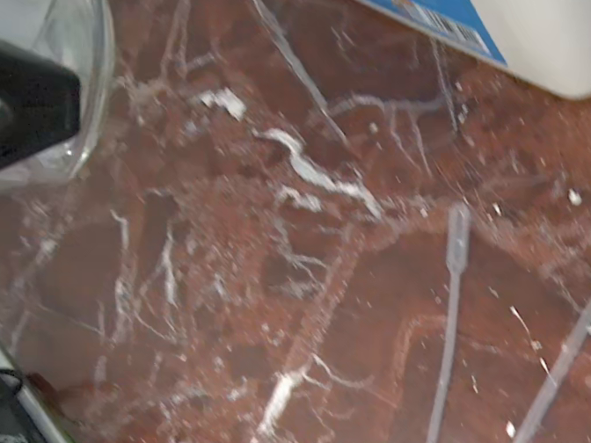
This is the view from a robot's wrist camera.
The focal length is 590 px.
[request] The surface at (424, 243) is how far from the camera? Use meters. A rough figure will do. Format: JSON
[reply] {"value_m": 0.33}
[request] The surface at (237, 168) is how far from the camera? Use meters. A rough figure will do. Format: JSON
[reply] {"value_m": 0.44}
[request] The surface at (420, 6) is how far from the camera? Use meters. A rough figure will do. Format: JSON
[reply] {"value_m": 0.33}
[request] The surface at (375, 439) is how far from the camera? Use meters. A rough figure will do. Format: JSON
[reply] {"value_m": 0.31}
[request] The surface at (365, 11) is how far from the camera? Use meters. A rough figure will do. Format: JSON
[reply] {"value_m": 0.42}
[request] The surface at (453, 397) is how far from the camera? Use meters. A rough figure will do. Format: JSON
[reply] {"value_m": 0.29}
